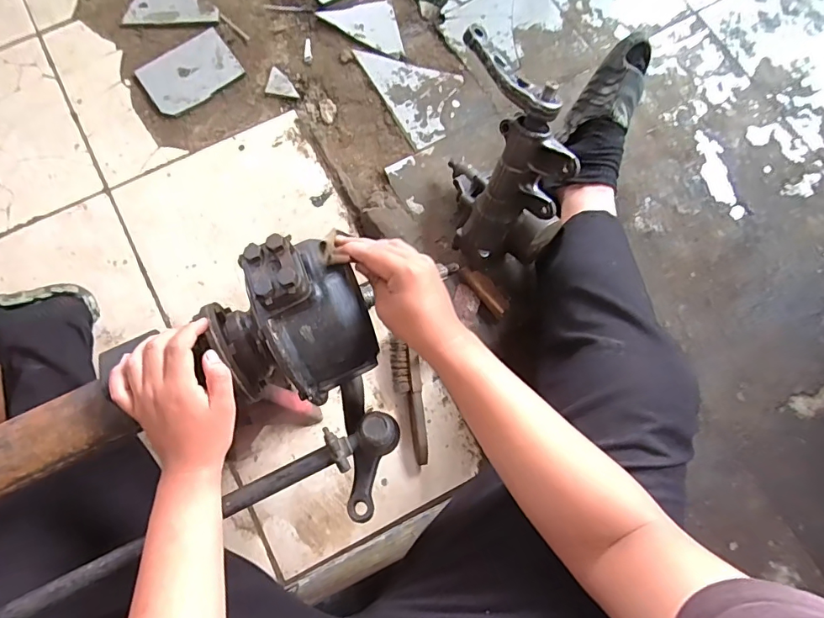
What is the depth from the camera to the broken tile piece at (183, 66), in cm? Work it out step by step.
Opposite edges: (149, 97), (231, 51)
Real size across the line of sight ≈ 19.3 cm
Size in the image = √((231 - 149)² + (97 - 51)²) = 94 px
Focal length ≈ 470 px
Depth = focal length · real size / size in the image = 470 · 19.3 / 94 = 96.5 cm
